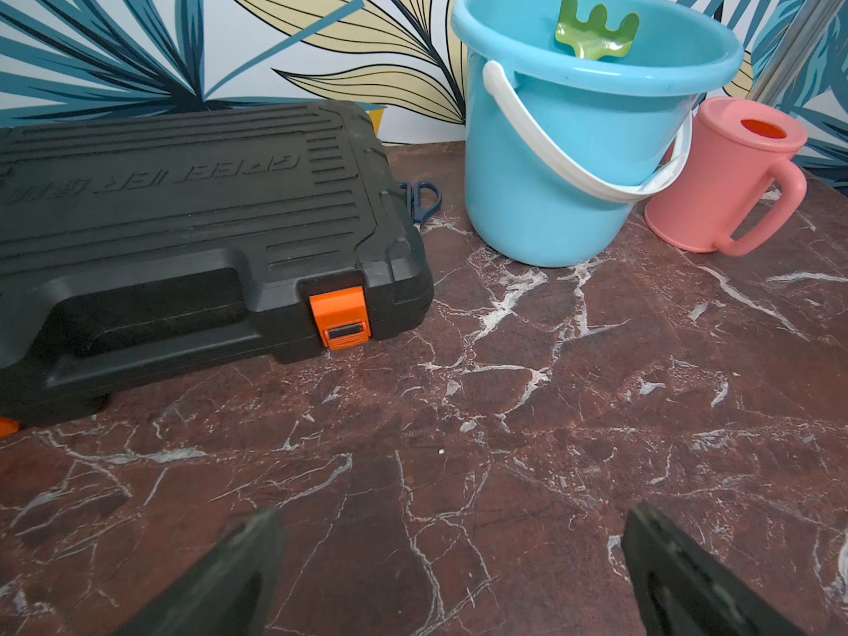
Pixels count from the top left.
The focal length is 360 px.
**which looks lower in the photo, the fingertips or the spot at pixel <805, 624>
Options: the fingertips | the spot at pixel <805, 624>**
the spot at pixel <805, 624>

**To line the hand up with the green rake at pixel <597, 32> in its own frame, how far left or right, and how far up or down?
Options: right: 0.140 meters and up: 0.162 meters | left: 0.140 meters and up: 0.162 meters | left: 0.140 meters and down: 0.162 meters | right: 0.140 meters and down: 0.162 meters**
right: 0.140 meters and up: 0.162 meters

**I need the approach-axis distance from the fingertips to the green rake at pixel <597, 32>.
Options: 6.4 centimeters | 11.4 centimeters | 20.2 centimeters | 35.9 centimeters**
35.9 centimeters

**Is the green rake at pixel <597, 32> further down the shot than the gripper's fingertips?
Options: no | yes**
no

